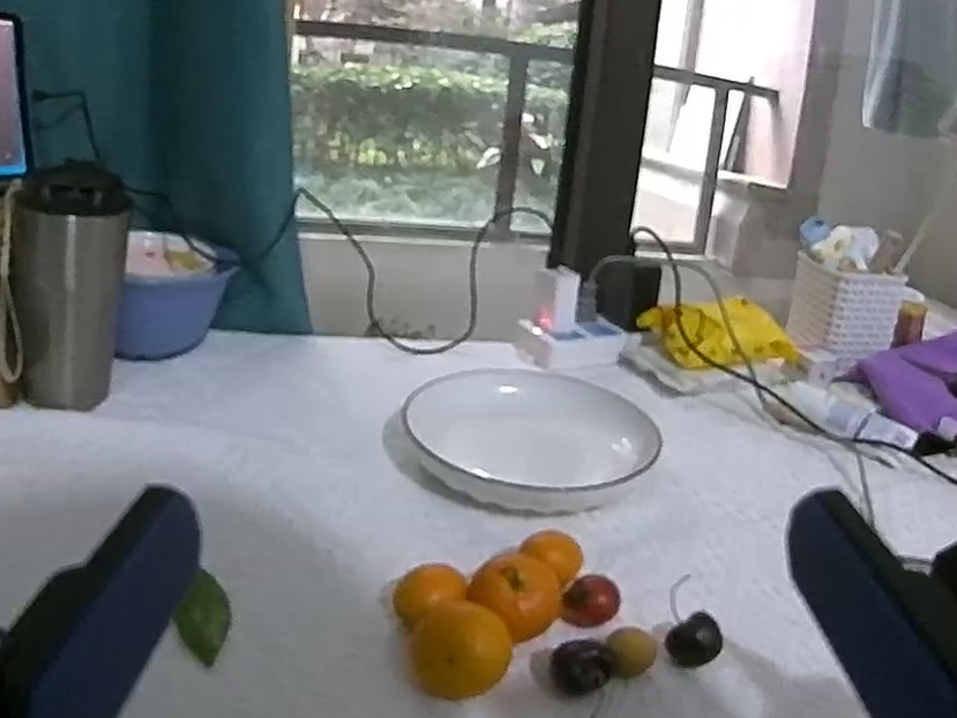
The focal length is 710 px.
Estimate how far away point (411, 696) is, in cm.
26.7
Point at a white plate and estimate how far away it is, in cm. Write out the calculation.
Pixel: (515, 439)
Opposite edges: (412, 440), (660, 440)
Size in pixels = 660 - 412 = 248 px
Physical size ≈ 17.1 cm
Depth = focal length × physical size / size in pixels = 710 × 17.1 / 248 = 49.0 cm
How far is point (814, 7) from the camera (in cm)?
79.2
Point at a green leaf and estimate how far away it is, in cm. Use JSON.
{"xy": [201, 616], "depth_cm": 28.4}
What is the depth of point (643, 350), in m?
0.671
